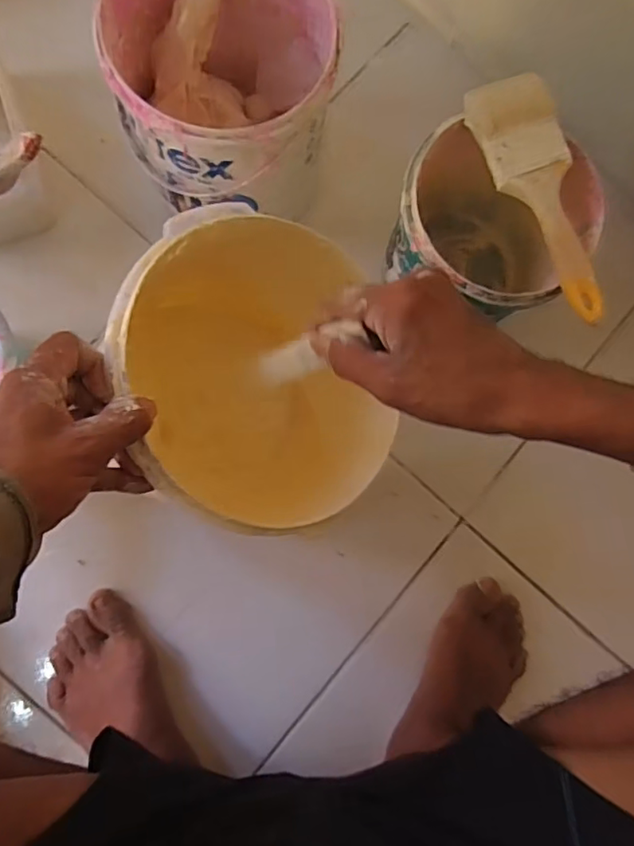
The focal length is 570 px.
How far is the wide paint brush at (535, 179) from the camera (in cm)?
45.3
